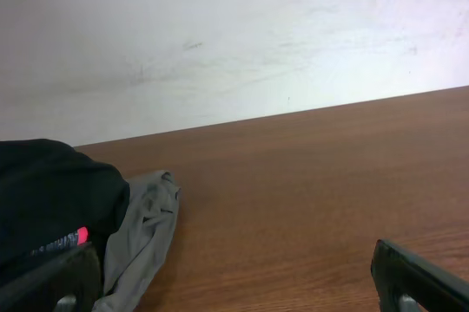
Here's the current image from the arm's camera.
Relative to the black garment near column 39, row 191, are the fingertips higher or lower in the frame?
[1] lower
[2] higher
[1]

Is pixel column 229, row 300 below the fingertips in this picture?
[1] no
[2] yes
[2]

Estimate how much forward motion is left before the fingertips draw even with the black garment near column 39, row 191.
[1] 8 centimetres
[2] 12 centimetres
[2]

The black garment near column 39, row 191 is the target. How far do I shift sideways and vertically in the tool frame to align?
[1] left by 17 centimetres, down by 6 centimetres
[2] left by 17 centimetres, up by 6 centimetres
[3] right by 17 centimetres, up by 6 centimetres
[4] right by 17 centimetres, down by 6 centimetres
[1]

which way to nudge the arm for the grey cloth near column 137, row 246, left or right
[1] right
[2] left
[2]

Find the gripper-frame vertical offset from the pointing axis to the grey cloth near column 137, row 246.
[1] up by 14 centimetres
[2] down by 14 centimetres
[2]

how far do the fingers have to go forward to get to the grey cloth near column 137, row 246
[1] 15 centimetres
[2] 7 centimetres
[1]

